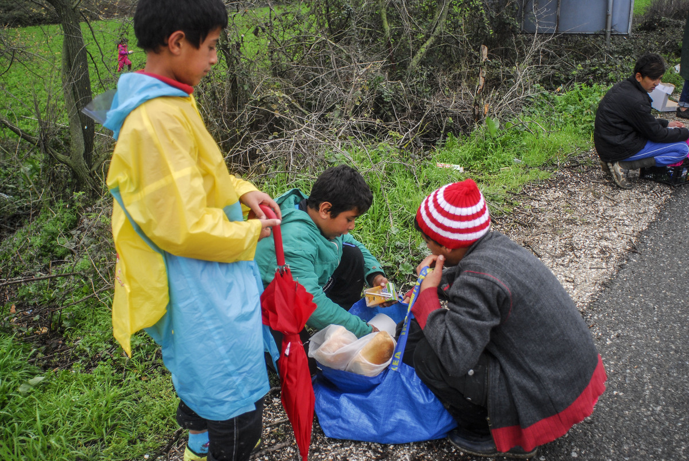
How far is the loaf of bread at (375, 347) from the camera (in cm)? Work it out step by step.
Opposite edges: (365, 360), (390, 335)
True size ≈ 16.3 cm
Size in pixels = √((390 - 365)² + (360 - 335)²) = 35 px
Focal length ≈ 450 px
Distance from the camera = focal length · true size / size in pixels = 450 · 16.3 / 35 = 209.6 cm
